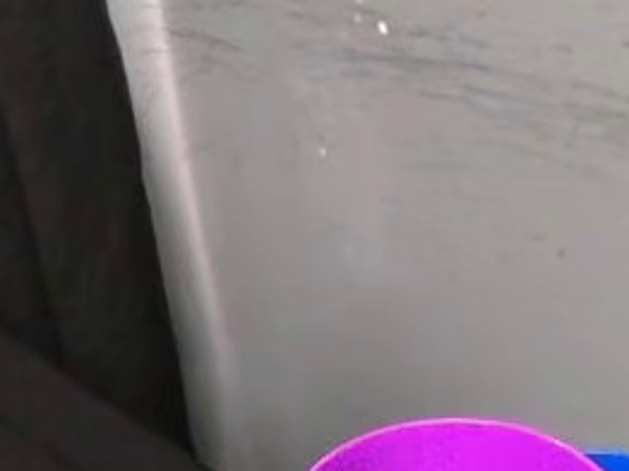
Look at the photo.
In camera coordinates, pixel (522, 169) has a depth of 640 mm.
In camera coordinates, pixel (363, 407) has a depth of 888 mm.
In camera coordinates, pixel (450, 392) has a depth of 780 mm.
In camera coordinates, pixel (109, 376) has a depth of 956 mm.
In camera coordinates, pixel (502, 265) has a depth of 683 mm.
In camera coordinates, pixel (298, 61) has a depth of 791 mm.
